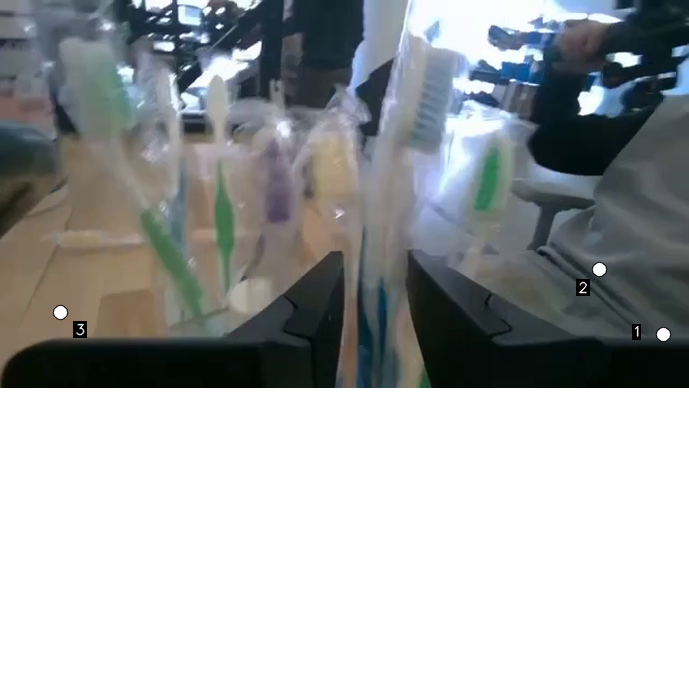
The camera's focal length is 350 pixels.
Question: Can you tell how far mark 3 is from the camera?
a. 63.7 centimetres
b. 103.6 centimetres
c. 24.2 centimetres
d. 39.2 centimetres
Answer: c. 24.2 centimetres

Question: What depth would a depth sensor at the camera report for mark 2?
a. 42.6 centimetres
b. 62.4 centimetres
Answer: b. 62.4 centimetres

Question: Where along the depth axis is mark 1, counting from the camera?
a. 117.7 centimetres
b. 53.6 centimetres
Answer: b. 53.6 centimetres

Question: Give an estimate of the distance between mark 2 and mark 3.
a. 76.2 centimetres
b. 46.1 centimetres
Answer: a. 76.2 centimetres

